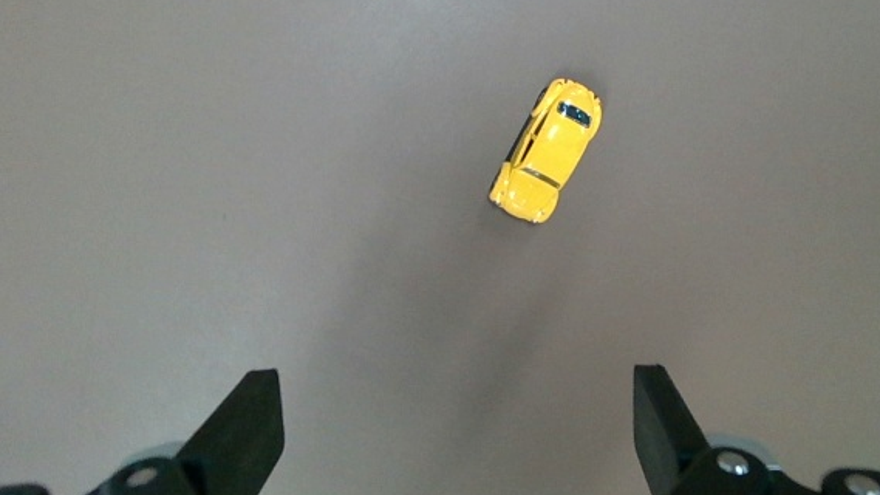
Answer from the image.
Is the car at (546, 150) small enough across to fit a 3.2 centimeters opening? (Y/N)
N.
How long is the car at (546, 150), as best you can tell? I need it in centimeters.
11 centimeters.
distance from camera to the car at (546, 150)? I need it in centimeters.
41 centimeters.
